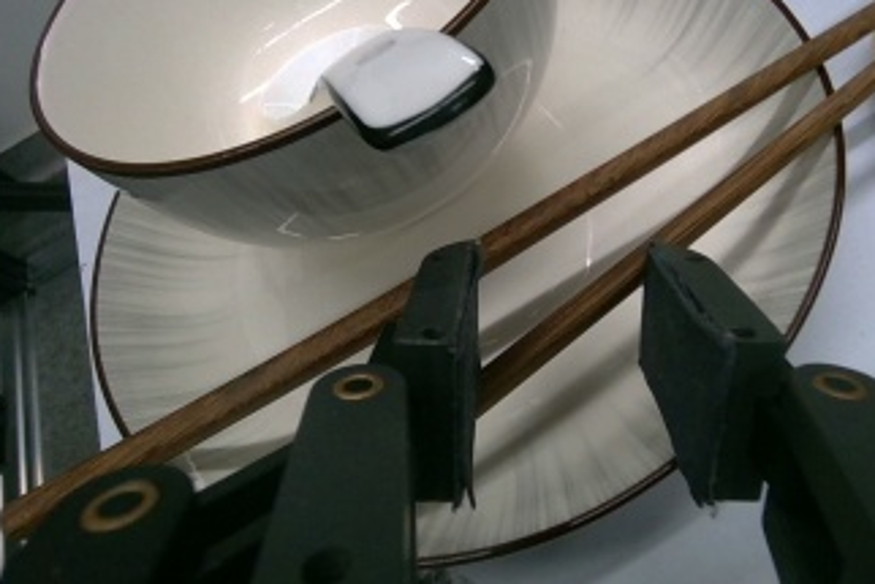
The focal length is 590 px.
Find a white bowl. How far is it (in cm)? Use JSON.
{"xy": [202, 25], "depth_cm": 15.3}
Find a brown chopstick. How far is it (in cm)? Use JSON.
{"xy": [531, 232], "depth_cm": 10.5}
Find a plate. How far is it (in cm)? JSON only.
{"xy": [675, 23], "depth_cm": 16.0}
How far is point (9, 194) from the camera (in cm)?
98.8
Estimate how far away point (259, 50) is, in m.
0.162
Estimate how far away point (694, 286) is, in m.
0.079
